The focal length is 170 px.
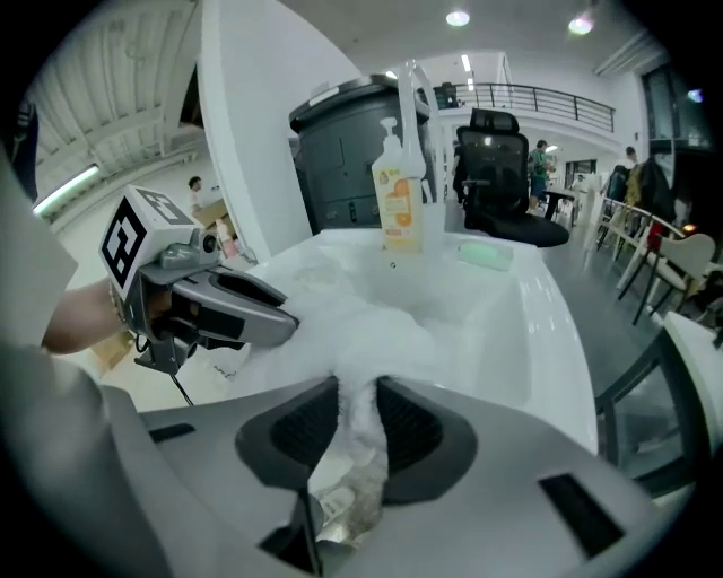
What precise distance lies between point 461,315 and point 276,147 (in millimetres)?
862

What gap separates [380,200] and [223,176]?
2.213ft

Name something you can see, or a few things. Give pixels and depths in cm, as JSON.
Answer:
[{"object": "dark bin", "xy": [350, 157], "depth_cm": 54.4}]

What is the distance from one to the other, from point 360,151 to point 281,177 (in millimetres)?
326

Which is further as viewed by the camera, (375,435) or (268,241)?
(268,241)

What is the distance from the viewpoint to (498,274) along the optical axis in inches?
11.80

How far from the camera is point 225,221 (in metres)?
1.406

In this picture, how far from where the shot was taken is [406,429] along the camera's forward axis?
0.248 feet

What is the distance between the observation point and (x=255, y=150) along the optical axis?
17.88 inches

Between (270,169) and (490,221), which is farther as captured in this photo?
(490,221)

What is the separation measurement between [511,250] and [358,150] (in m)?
0.589

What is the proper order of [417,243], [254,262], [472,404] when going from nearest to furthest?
1. [472,404]
2. [417,243]
3. [254,262]

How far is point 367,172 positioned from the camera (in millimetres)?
554

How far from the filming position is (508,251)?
0.300m

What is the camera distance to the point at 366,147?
1.645ft

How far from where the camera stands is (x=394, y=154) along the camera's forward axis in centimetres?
30.0

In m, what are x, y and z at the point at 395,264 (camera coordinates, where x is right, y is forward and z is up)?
(0.096, 0.445, 0.078)

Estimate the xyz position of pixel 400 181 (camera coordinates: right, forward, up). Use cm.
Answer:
(8.6, 32.0, 24.0)
